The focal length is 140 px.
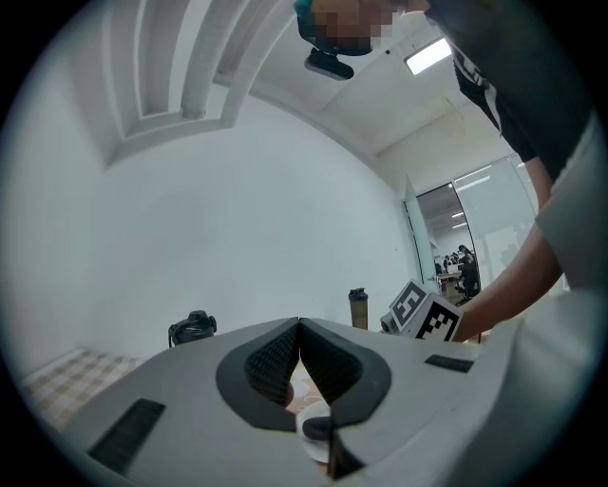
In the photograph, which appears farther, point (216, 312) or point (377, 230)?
point (377, 230)

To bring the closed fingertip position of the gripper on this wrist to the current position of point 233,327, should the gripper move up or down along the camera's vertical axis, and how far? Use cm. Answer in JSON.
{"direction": "down", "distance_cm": 26.0}

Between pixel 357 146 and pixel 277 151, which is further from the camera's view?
pixel 357 146

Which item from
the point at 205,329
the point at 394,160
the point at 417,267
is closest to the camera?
the point at 205,329

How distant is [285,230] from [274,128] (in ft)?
2.487

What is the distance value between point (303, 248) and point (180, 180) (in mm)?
647

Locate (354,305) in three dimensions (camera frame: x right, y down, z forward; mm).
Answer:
(229, 285, 608)

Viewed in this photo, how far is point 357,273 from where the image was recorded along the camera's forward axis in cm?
95.6

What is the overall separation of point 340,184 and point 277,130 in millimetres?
632

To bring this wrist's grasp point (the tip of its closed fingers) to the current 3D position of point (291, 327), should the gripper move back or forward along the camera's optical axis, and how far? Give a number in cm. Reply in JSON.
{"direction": "back", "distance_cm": 2.7}

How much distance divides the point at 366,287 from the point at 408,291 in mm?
892

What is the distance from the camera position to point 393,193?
82.27 inches

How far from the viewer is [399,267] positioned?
146.4 cm

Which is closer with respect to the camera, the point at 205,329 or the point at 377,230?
the point at 205,329

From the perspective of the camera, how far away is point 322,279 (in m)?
0.760

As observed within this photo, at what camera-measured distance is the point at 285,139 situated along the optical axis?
87.0 centimetres

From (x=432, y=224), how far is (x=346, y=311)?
2551 millimetres

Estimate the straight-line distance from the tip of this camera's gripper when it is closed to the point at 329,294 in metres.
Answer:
0.702

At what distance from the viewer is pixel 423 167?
6.519 ft

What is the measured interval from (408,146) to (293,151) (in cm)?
272.3

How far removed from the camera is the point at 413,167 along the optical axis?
2120mm

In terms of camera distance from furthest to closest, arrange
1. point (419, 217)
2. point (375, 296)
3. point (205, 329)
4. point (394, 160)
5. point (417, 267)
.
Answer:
point (394, 160) → point (417, 267) → point (419, 217) → point (375, 296) → point (205, 329)

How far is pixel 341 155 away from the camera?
4.234ft

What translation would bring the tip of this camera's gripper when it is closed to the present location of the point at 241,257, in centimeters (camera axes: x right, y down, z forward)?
(-26.0, 0.1, 43.6)

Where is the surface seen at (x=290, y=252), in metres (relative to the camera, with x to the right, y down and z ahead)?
(-0.070, 0.043, 0.683)

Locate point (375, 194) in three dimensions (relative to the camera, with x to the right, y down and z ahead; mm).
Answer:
(837, -581, 1546)

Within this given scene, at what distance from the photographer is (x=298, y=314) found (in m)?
0.626
